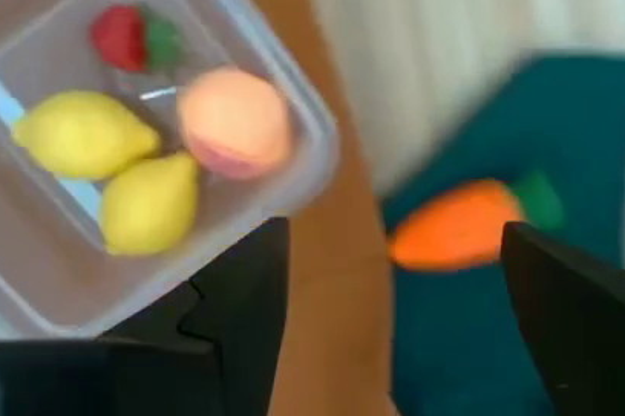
Query: Pulling a string tight with the orange carrot as the anchor and the pale peach-red fruit near (236, 123) as the far end, which way does it stretch in the image, right or left?
[1] left
[2] right
Result: 1
Query: To separate the orange carrot from the pale peach-red fruit near (236, 123) by inserting the gripper between them, on which side of the orange carrot does it enter in the image, left or right?
[1] left
[2] right
Result: 1
Query: Treating the image as a 2D array with row 0 at the bottom, is the orange carrot in a lower-numbered row than the pale peach-red fruit near (236, 123)?
[1] no
[2] yes
Result: 2
Query: If y counts upward from the bottom of the image, does max(y of the orange carrot, y of the pale peach-red fruit near (236, 123)) equal the y of the orange carrot?
[1] no
[2] yes
Result: 1
